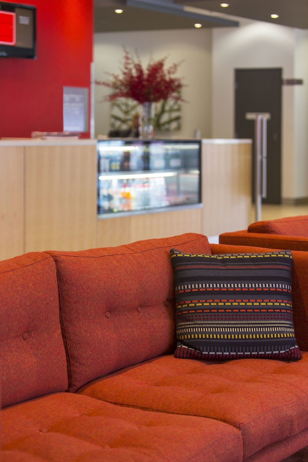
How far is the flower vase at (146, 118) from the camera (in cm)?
637.9
